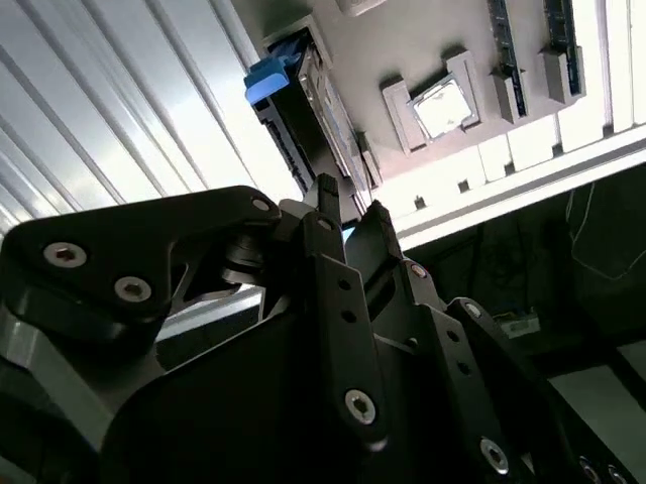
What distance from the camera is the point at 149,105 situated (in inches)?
12.06

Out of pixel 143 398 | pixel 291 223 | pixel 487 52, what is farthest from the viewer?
pixel 487 52

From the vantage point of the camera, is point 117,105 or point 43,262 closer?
point 43,262

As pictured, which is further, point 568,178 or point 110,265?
point 568,178

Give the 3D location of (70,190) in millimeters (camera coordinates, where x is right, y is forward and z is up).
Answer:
(-218, 342, 43)

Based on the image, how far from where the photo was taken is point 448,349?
89mm

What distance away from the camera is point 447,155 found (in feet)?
1.062

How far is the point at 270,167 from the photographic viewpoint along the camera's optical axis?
336mm

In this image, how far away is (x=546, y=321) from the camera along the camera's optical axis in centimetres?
154.1

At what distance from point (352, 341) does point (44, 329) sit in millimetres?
53

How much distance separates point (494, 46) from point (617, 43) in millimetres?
92

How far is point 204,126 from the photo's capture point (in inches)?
12.44

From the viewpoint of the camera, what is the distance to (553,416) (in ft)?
0.294

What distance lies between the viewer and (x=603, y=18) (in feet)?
0.911

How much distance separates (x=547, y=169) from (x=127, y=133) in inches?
13.77

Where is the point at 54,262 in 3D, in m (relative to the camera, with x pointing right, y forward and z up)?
(-0.044, 0.065, -0.004)

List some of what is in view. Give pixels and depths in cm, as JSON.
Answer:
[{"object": "grey fixture", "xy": [404, 41], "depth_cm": 27.8}]
